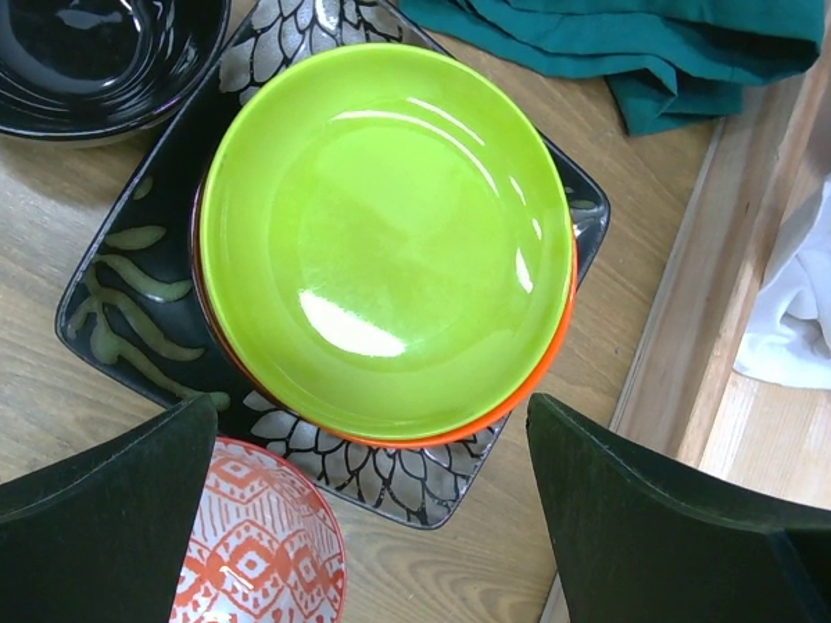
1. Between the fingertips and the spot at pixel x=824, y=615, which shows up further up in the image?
the fingertips
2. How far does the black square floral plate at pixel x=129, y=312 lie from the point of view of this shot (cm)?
21.3
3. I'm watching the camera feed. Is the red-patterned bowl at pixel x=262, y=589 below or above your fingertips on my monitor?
below
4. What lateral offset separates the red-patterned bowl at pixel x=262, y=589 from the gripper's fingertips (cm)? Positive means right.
-5.0
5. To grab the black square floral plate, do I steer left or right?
left
